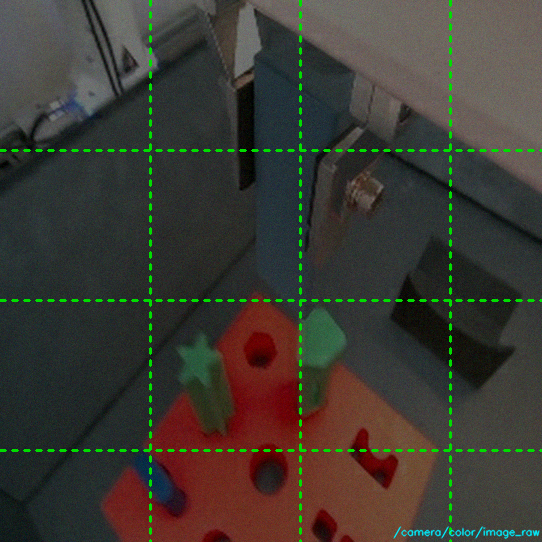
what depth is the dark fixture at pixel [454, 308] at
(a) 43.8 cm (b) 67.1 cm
a
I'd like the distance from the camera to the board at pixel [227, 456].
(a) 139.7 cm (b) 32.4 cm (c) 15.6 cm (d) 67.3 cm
b
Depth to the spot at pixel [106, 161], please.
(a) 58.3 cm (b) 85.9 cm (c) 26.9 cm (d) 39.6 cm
d
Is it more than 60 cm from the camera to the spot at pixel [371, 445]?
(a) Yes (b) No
b
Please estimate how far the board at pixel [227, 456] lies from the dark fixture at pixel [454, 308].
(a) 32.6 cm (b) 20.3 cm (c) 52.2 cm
a
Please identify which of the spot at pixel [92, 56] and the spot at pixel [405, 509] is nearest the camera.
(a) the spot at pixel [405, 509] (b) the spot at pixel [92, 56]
a
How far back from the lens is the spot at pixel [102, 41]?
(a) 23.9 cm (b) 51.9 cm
b
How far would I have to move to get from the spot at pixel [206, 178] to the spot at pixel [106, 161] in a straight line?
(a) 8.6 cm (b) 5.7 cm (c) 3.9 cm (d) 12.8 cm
d
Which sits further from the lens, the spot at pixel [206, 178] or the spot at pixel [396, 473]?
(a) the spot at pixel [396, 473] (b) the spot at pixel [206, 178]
b
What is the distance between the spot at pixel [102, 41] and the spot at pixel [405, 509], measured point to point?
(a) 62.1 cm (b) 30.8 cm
a
